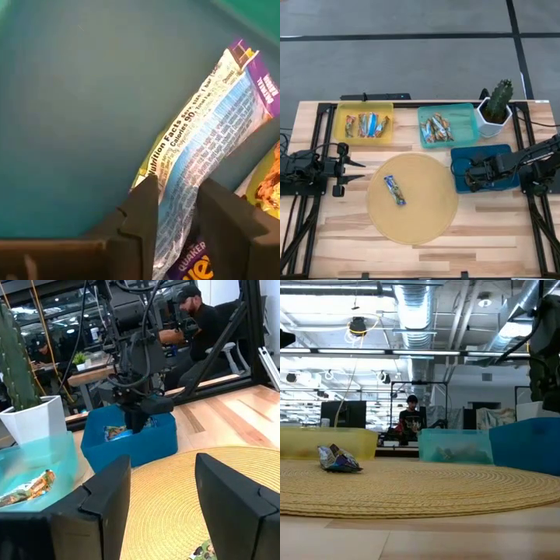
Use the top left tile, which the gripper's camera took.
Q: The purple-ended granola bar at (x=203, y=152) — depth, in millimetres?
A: 108
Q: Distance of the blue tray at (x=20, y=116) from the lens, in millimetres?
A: 122
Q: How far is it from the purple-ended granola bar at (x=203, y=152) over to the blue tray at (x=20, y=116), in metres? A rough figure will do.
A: 0.09
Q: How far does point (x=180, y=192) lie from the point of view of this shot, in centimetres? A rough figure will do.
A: 11
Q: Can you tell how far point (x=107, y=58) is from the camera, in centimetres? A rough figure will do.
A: 12
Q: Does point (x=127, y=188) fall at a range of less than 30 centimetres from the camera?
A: yes
